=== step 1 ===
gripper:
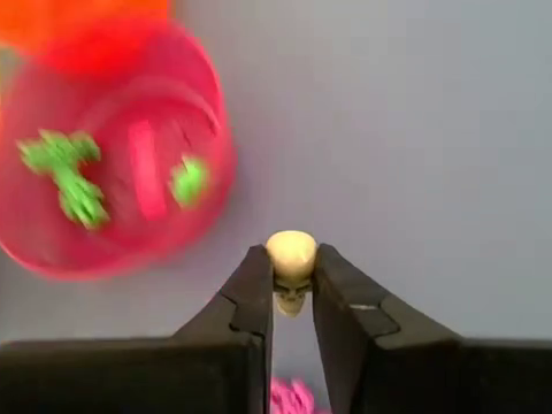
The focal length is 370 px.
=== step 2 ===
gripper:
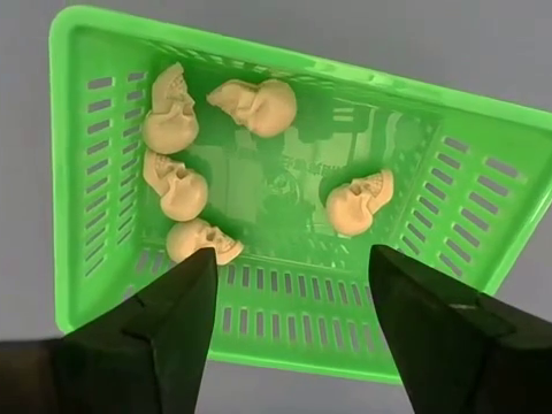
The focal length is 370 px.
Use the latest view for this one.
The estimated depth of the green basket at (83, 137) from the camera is 4 in.
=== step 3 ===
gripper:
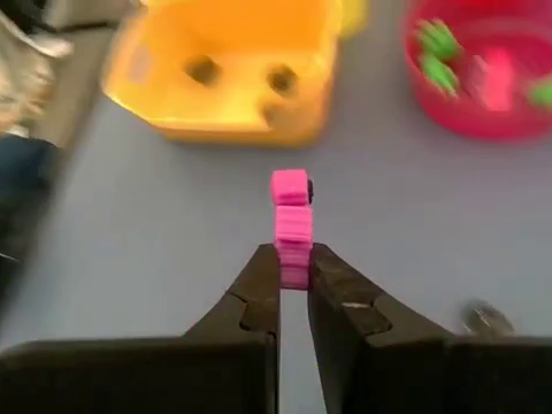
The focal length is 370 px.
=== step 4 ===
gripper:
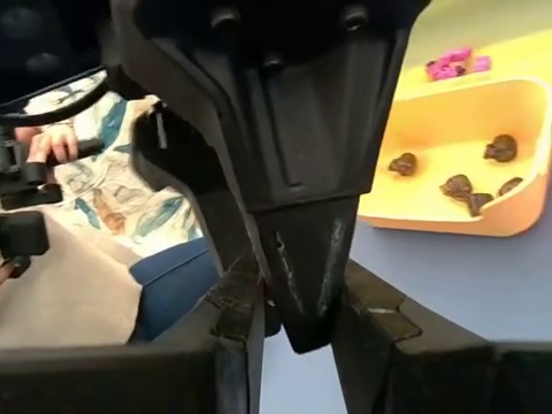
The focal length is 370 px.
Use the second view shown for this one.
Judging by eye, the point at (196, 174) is 6 in from the camera.
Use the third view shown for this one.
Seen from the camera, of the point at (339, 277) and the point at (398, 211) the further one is the point at (398, 211).
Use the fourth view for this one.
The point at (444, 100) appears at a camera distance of 12 in.
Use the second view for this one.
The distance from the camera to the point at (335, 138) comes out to 6 in.
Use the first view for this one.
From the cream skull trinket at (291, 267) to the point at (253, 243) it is 3 in.
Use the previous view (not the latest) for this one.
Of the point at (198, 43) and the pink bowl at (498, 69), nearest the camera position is the pink bowl at (498, 69).
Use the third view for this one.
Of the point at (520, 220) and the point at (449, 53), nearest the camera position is the point at (520, 220).
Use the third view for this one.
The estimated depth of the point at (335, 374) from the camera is 3 in.
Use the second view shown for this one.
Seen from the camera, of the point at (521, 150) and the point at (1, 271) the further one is the point at (1, 271).
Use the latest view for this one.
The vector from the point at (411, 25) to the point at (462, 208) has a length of 10 in.
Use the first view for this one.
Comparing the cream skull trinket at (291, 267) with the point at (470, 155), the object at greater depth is the point at (470, 155).
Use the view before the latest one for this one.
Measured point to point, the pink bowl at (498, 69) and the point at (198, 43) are 9 in apart.
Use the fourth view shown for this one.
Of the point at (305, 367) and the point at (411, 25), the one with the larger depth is the point at (305, 367).
